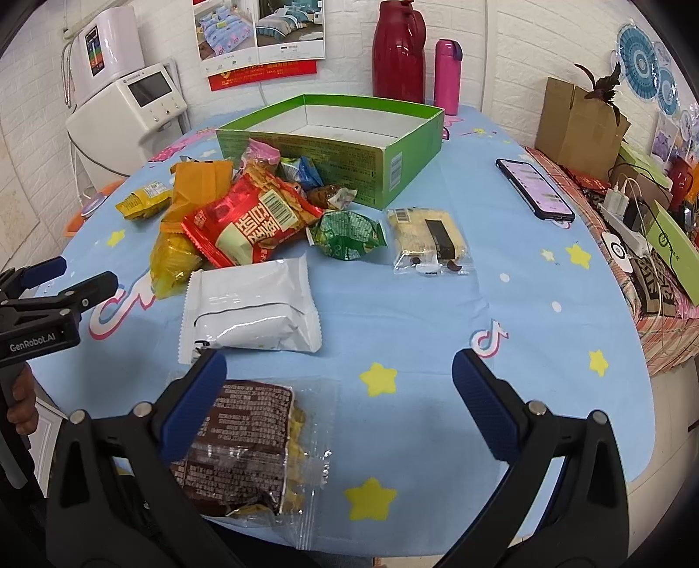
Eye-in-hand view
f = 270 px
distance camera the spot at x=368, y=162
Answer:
Roughly 23 cm.
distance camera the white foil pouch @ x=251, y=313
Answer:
Roughly 16 cm.
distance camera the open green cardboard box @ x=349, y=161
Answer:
Roughly 24 cm.
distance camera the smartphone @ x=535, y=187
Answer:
Roughly 28 cm.
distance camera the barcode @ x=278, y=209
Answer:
Roughly 21 cm.
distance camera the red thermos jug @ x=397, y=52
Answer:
Roughly 44 cm.
